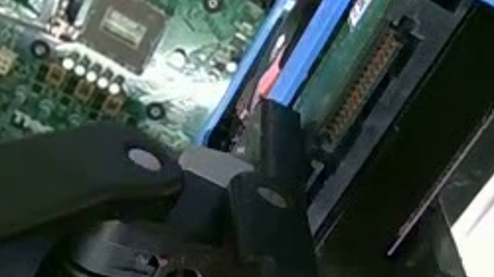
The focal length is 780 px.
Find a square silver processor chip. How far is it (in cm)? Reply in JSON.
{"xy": [125, 26], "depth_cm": 44.2}
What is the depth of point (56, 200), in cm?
9.3
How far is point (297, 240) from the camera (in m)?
0.107
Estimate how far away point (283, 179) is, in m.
0.123
